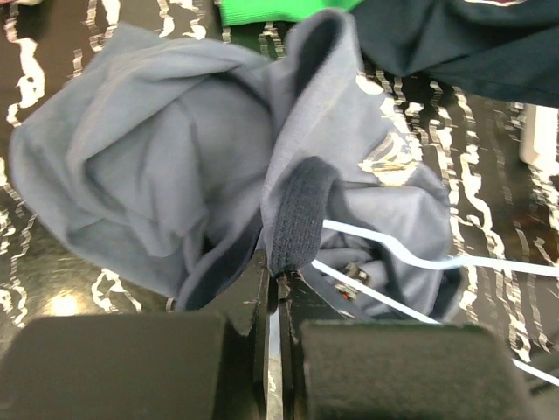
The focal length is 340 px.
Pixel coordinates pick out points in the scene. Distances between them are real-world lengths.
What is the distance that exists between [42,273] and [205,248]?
4.27 inches

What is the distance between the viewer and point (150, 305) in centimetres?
24.0

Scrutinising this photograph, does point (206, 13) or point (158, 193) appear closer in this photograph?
point (158, 193)

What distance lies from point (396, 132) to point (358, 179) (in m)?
0.046

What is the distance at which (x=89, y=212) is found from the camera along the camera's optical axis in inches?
8.27

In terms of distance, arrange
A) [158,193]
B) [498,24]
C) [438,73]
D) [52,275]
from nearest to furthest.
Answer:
[158,193], [52,275], [498,24], [438,73]

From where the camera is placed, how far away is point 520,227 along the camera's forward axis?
0.398m

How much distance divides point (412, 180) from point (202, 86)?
18.6 centimetres

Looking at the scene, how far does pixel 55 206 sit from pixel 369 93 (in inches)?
8.59

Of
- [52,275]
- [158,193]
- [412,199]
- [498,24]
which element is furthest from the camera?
[498,24]

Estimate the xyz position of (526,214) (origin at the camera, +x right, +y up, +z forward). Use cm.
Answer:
(29.6, -0.2, 40.6)

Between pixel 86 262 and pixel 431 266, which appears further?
pixel 431 266

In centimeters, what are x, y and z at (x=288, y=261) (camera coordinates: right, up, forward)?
(0.3, -1.8, 12.5)

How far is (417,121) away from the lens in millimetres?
369

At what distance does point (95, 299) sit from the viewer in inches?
8.99

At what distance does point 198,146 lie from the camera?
20.0 centimetres

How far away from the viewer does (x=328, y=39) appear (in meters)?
0.161

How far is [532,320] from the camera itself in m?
0.377

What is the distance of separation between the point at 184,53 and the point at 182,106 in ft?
0.090

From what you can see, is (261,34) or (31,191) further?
(261,34)

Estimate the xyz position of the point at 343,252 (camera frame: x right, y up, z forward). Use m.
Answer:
(0.051, -0.032, 0.279)

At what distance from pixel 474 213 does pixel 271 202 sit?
12.72 inches

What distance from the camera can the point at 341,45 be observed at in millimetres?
152
